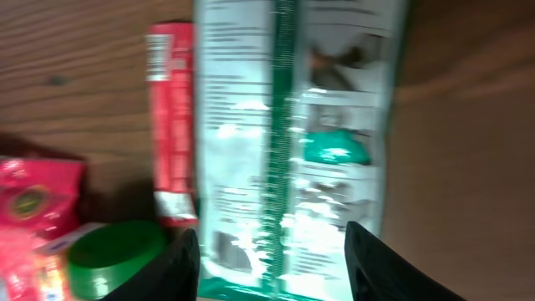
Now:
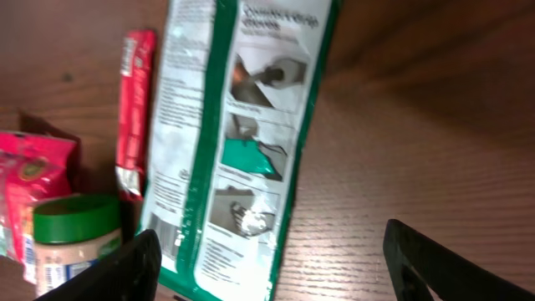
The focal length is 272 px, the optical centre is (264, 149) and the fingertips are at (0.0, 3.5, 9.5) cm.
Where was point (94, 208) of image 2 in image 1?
[142, 246]
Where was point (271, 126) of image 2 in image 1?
[357, 111]
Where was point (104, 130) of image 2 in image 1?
[124, 146]
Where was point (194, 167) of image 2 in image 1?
[268, 171]
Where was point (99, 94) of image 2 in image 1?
[111, 102]
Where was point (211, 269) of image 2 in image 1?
[307, 271]
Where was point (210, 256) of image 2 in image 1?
[305, 259]
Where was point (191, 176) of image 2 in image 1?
[264, 182]
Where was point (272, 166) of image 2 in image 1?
[367, 152]
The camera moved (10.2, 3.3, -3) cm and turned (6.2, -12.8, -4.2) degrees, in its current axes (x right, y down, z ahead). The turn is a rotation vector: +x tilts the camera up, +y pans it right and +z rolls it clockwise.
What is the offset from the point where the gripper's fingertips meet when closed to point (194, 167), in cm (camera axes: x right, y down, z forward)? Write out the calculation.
Match in image 1: (268, 171)
Lens distortion: small
Without the rotation = (268, 171) rotated by (-6.2, 12.8, 4.2) degrees = (328, 205)
Shift in x = 328 - 194 = 134 px
Pixels from centre = 328 - 264 = 64 px
Depth = (focal length * move right - pixels from centre * move ahead) / shift = (272 * 10.2 - 64 * (-3)) / 134 = (2774.4 - (-192)) / 134 = 2966.4 / 134 = 22.1 cm
Right of the camera = (x - centre x) * depth / focal length = (194 - 264) * 22.1 / 272 = -5.7 cm
Down from the camera = (y - centre y) * depth / focal length = (167 - 149) * 22.1 / 272 = 1.5 cm
From the fingertips = (right, down, depth) - fingertips = (-5.7, 1.5, 22.1) - (0.0, 3.5, 9.5) = (-5.7, -2.0, 12.6) cm
Would the fingertips close on that exact spot? no
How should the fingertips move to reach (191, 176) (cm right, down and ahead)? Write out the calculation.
Match in image 1: (264, 182)
Lens distortion: small
Without the rotation = (264, 182) rotated by (-6.2, 12.8, 4.2) degrees = (323, 216)
Shift in x = 323 - 191 = 132 px
Pixels from centre = 323 - 264 = 59 px
Depth = (focal length * move right - pixels from centre * move ahead) / shift = (272 * 10.2 - 59 * (-3)) / 132 = (2774.4 - (-177)) / 132 = 2951.4 / 132 = 22.4 cm
Right of the camera = (x - centre x) * depth / focal length = (191 - 264) * 22.4 / 272 = -6.0 cm
Down from the camera = (y - centre y) * depth / focal length = (176 - 149) * 22.4 / 272 = 2.2 cm
From the fingertips = (right, down, depth) - fingertips = (-6.0, 2.2, 22.4) - (0.0, 3.5, 9.5) = (-6.0, -1.3, 12.9) cm
Would the fingertips close on that exact spot? no
